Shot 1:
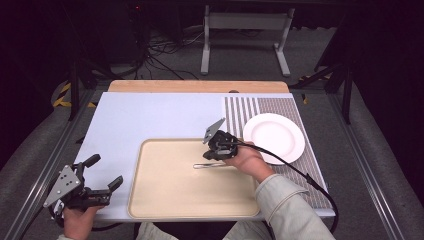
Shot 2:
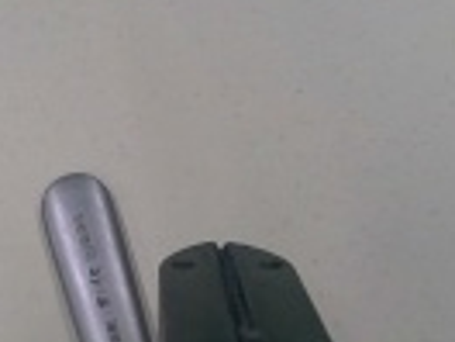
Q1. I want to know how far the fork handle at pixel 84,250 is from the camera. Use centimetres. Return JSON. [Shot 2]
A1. {"value_cm": 14.3}

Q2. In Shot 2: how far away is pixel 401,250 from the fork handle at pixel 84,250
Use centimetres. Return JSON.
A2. {"value_cm": 6.2}

